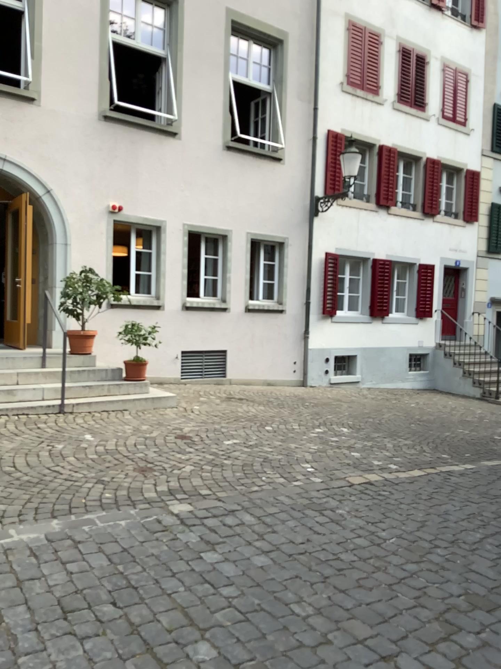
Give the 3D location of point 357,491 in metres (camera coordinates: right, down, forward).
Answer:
(0.91, 1.36, 4.73)

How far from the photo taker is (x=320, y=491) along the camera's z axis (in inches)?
183

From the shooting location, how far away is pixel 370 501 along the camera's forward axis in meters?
4.46

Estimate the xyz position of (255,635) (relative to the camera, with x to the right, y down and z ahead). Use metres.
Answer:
(0.02, 1.34, 2.44)

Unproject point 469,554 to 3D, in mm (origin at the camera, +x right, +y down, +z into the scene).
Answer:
(1382, 1401, 3488)

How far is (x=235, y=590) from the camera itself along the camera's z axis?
111 inches

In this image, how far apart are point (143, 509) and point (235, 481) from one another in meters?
1.05

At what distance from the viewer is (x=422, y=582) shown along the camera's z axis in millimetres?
3057

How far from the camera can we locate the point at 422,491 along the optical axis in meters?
4.83

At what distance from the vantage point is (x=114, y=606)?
2.59 meters

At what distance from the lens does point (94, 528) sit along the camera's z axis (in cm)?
353

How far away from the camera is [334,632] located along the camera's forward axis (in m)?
2.51

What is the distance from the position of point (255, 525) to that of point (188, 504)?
1.93 ft

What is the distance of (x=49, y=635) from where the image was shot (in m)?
2.33
